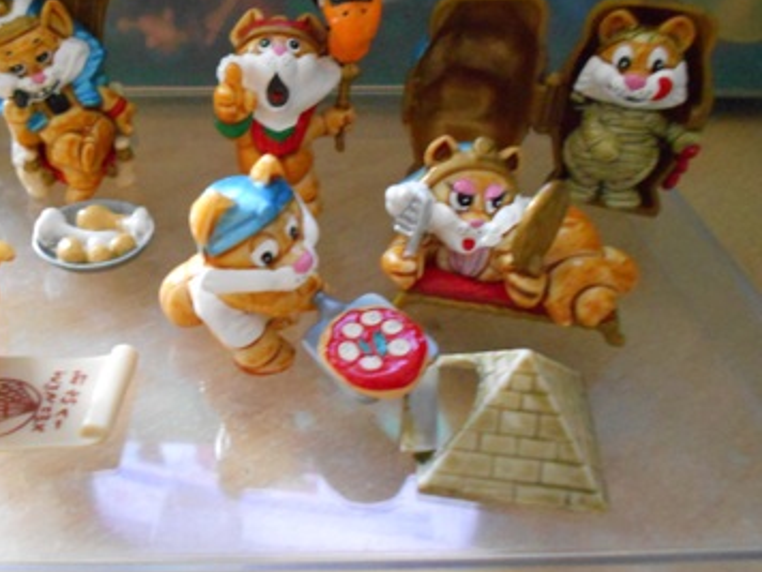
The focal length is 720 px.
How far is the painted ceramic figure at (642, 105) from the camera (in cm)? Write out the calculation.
Edge pixels: (633, 0), (633, 212)
True size: about 4.4 cm
Size in the image = 212 - 0 = 212 px
Distance = focal length * true size / size in the image = 720 * 4.4 / 212 = 14.9 cm
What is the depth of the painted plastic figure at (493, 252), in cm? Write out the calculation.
Edge pixels: (383, 202), (632, 259)
True size: about 4.2 cm
Size in the image = sqrt((632 - 383)^2 + (259 - 202)^2) = 255 px
Distance = focal length * true size / size in the image = 720 * 4.2 / 255 = 11.9 cm
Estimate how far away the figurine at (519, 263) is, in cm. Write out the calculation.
Edge pixels: (383, 202), (632, 259)
True size: about 4.2 cm
Size in the image = sqrt((632 - 383)^2 + (259 - 202)^2) = 255 px
Distance = focal length * true size / size in the image = 720 * 4.2 / 255 = 11.9 cm
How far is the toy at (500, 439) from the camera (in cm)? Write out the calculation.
Edge pixels: (417, 473), (601, 473)
True size: about 2.6 cm
Size in the image = 601 - 417 = 184 px
Distance = focal length * true size / size in the image = 720 * 2.6 / 184 = 10.2 cm
